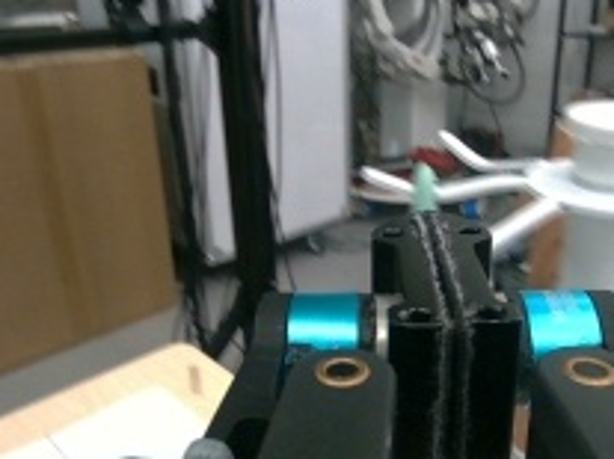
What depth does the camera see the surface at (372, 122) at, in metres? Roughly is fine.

3.30 m

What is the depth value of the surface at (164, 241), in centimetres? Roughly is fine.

225 cm

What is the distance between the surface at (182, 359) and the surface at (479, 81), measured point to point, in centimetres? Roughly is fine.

253 cm

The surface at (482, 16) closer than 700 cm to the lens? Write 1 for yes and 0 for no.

1

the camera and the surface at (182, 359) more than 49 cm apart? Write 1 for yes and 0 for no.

1

